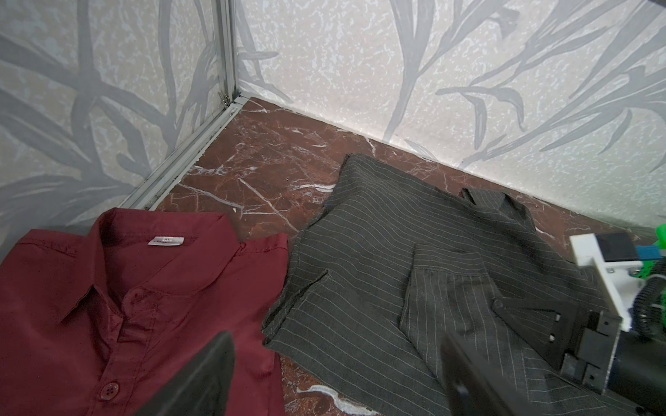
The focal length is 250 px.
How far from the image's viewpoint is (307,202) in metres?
0.432

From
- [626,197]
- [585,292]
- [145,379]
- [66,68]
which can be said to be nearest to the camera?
[145,379]

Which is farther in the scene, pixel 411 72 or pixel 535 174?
pixel 535 174

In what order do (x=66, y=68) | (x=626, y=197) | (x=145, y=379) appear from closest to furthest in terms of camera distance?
(x=145, y=379) < (x=66, y=68) < (x=626, y=197)

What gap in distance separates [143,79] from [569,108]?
2.527 feet

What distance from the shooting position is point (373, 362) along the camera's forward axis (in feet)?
0.994

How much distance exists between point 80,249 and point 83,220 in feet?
0.293

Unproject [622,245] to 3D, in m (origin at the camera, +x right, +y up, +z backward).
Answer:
(0.290, -0.035, -0.244)

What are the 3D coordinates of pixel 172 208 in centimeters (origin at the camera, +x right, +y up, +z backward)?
(-23.2, 0.0, -36.7)

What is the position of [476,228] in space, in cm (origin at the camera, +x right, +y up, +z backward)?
(27.1, -3.6, -46.4)

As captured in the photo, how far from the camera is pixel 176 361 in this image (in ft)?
0.791

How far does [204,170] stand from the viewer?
0.420 m

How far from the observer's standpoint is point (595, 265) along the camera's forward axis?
25.1 centimetres

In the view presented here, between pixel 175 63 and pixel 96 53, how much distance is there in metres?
0.136

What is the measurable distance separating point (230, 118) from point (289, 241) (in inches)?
11.61

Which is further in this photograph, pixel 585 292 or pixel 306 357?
pixel 585 292

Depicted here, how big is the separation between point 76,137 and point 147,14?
0.187 meters

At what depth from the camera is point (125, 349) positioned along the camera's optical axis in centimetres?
23.5

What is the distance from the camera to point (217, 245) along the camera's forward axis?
0.311m

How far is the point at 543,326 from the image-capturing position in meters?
0.277

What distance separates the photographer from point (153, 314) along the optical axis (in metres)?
0.257

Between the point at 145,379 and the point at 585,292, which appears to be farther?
the point at 585,292

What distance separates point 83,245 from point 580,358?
503mm
